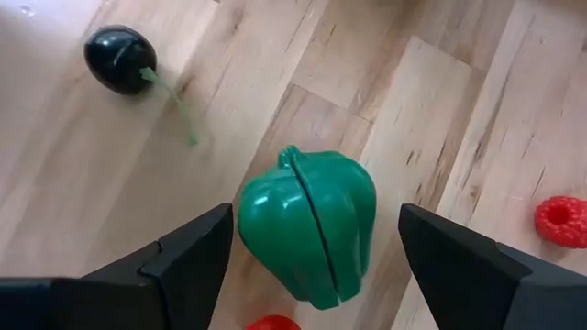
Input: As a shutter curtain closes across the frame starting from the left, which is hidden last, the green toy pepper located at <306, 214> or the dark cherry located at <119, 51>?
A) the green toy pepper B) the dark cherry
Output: A
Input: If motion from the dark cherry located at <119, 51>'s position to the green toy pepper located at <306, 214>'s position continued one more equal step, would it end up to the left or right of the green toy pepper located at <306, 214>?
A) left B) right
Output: B
